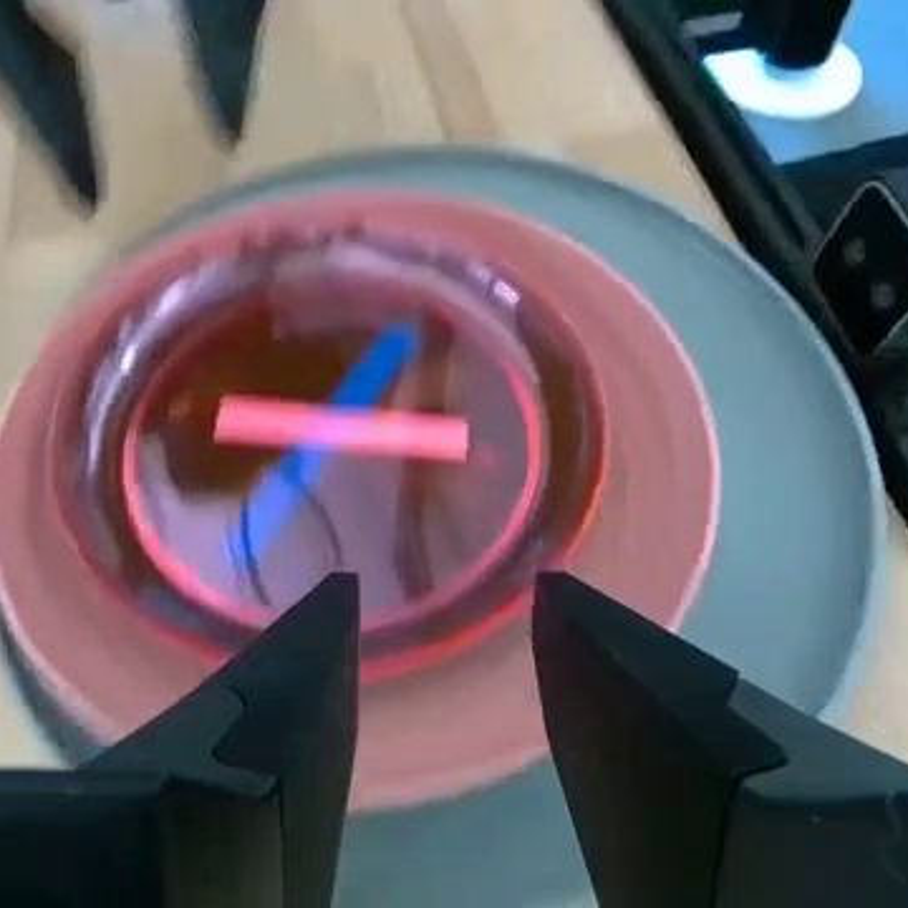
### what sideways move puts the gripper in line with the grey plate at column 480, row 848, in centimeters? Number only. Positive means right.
+1.7

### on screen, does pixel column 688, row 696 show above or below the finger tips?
Below

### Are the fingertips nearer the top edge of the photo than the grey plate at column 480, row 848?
Yep

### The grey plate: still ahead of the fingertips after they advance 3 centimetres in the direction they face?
Yep

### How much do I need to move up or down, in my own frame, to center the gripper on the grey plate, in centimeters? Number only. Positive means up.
-9.8

